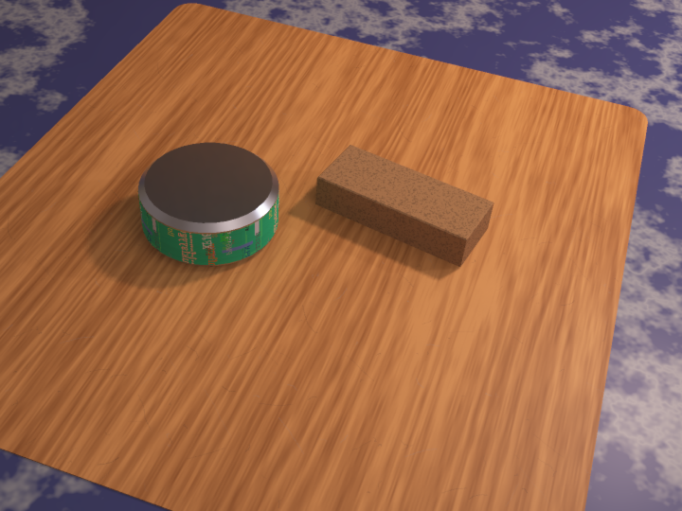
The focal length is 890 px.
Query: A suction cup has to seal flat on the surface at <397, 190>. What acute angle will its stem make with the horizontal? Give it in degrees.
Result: ~90°.
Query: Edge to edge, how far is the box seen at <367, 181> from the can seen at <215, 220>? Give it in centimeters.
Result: ~2.7 cm.
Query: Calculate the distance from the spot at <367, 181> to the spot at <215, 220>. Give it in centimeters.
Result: ~10.7 cm.
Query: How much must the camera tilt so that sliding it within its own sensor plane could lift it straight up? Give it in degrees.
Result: ~44°.
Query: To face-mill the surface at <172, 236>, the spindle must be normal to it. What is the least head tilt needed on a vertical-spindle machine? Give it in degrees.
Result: ~90°.
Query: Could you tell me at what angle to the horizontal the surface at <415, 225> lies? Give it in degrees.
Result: ~90°.
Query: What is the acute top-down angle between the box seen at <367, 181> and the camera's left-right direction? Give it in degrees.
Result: ~30°.
